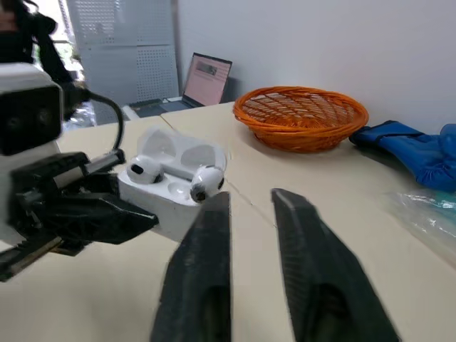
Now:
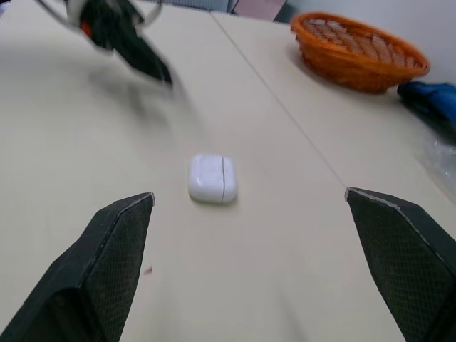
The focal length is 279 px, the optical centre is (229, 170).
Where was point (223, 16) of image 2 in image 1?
[172, 115]
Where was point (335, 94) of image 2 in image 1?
[293, 163]
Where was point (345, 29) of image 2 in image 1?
[284, 96]
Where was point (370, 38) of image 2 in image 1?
[308, 96]
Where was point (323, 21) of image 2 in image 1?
[262, 96]
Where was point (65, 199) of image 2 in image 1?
out of view
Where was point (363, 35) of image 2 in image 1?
[302, 96]
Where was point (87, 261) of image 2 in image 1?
on the gripper
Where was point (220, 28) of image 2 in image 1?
[172, 129]
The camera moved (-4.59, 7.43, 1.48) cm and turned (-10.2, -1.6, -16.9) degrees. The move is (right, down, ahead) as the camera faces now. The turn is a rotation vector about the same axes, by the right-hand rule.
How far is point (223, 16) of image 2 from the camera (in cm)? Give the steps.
In image 1: (172, 115)
Lens distortion: small
With the camera's turn undone = (172, 115) rotated by (10.2, 1.6, 16.9) degrees = (204, 48)
Disparity in y = 48 - 16 = 32 px
Pixels from centre = 48 - 170 = -122 px
Depth = (focal length * move down - pixels from centre * move ahead) / disparity = (279 * 7.43 - (-122) * 1.48) / 32 = (2072.97 - (-180.56)) / 32 = 2253.53 / 32 = 70.4 cm
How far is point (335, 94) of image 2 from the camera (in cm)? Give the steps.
In image 1: (293, 163)
Lens distortion: small
With the camera's turn undone = (293, 163) rotated by (10.2, 1.6, 16.9) degrees = (309, 134)
Disparity in y = 134 - 94 = 40 px
Pixels from centre = 134 - 170 = -36 px
Depth = (focal length * move down - pixels from centre * move ahead) / disparity = (279 * 7.43 - (-36) * 1.48) / 40 = (2072.97 - (-53.28)) / 40 = 2126.25 / 40 = 53.2 cm
